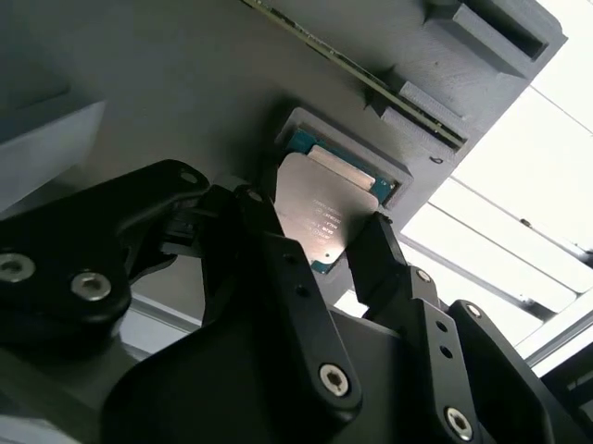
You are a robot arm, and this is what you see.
[request] how far away is the cpu at pixel [320, 208] from the camera in this shot
Options: 0.077 m | 0.145 m
[reply] 0.145 m
[request] What's the spatial distance between the point at [344, 32] and the cpu at pixel [320, 208]?
Options: 0.116 m | 0.066 m
[reply] 0.066 m
[request] Where along the depth axis is the point at [334, 66], counting from the camera?
Options: 0.140 m | 0.306 m
[reply] 0.140 m
[request] Along the viewing direction, how far away is the point at [341, 363]?
Options: 0.066 m | 0.123 m | 0.035 m
[reply] 0.066 m
[request] I want to know how far the point at [61, 206] is from the point at [334, 66].
Options: 0.107 m | 0.052 m
[reply] 0.107 m
[request] How distant is the point at [402, 221] from the point at [197, 136]?
Options: 0.332 m | 0.055 m | 0.101 m | 0.183 m
[reply] 0.101 m
